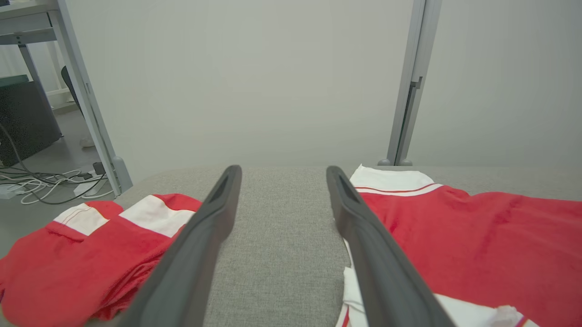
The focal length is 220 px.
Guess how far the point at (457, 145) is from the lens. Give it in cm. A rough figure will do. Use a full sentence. Relative to the camera, the point at (457, 145) sits at a depth of 70 cm.
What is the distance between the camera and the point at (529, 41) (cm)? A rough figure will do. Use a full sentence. The distance from the camera to the point at (529, 41) is 56 cm.
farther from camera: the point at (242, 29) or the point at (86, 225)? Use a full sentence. Of the point at (242, 29) and the point at (86, 225), the camera is farther from the point at (242, 29).
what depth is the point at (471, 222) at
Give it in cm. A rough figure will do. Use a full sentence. Looking through the camera, the point at (471, 222) is about 27 cm away.
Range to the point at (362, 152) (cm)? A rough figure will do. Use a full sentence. Judging by eye, the point at (362, 152) is 73 cm from the camera.
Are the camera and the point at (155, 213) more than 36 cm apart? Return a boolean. false
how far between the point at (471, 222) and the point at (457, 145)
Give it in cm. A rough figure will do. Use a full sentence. The point at (457, 145) lies at a distance from the point at (471, 222) of about 54 cm.
